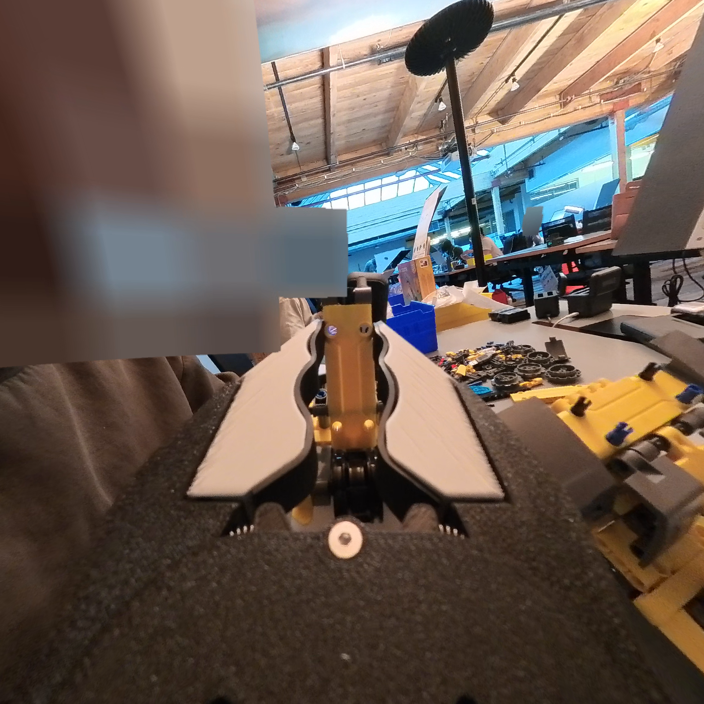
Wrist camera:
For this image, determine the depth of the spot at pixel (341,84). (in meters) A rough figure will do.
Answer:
I'd say 3.88 meters.
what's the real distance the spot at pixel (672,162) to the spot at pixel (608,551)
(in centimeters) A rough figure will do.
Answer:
approx 45 centimeters
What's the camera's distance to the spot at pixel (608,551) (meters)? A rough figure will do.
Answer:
0.14 meters, roughly.
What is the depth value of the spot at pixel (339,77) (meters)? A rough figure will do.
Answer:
Estimated at 3.72 meters.
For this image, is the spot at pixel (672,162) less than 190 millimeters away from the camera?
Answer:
no
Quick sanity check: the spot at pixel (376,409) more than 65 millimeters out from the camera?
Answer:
yes
